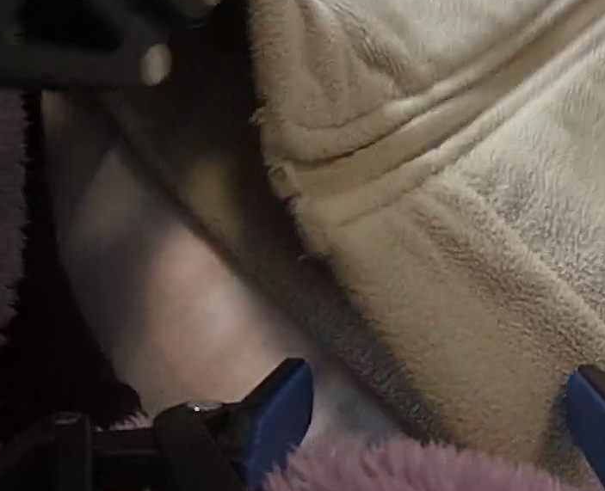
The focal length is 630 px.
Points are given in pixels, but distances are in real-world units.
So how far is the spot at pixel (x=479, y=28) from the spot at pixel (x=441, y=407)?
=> around 0.122 m
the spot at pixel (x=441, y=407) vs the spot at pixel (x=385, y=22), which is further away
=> the spot at pixel (x=385, y=22)
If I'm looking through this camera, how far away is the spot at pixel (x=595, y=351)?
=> around 0.157 m
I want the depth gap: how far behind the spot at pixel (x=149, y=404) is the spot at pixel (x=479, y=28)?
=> around 0.038 m
